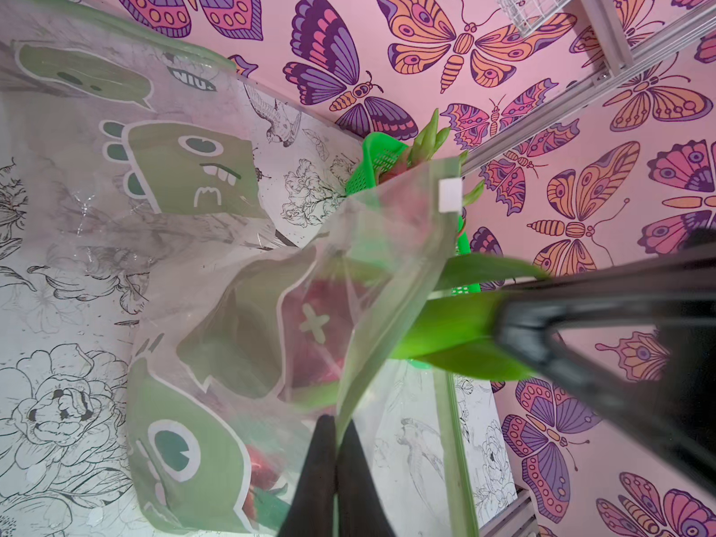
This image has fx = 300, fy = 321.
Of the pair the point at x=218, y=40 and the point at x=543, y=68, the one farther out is the point at x=543, y=68.
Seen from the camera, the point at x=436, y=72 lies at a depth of 57.6 centimetres.
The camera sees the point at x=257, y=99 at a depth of 49.2 centimetres.
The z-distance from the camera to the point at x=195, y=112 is 39.4 centimetres.
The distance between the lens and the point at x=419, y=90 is 60.6 centimetres.
